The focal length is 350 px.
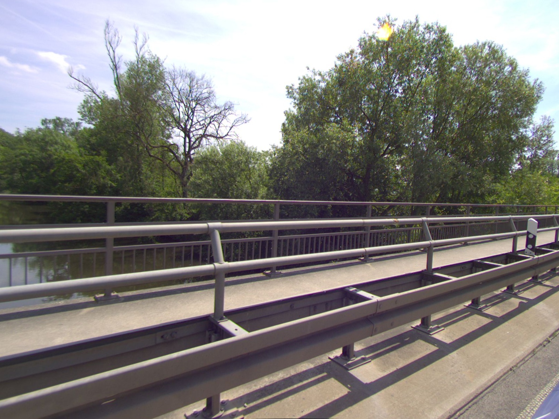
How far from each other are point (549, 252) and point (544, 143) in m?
16.0

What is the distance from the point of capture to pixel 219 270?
41.8 meters

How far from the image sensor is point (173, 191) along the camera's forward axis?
46.7 meters

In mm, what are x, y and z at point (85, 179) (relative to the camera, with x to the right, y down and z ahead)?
(-31811, -4628, 58434)

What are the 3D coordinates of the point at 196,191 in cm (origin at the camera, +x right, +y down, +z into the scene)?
(-619, -131, 2630)

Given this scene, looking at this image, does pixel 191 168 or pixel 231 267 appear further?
pixel 231 267

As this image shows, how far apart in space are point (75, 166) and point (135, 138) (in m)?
21.9

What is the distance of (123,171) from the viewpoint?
161 feet

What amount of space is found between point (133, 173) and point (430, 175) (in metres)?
43.8

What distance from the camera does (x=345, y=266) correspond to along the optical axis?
980 inches

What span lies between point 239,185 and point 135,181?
87.2ft

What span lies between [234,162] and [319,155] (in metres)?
10.0

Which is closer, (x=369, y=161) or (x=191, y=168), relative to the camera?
(x=369, y=161)

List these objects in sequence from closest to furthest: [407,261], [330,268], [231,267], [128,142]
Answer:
[407,261] → [330,268] → [231,267] → [128,142]

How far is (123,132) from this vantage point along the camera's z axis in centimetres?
5003

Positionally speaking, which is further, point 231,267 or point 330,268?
point 231,267

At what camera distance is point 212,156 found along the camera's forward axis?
90.1 feet

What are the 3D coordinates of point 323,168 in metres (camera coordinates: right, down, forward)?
(2.35, -2.10, 18.34)

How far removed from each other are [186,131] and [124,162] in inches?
332

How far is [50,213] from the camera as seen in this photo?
2320 inches

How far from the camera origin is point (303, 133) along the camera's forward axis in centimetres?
1805

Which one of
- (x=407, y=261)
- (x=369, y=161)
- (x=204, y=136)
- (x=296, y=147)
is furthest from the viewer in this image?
(x=204, y=136)

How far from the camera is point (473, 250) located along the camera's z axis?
372 inches
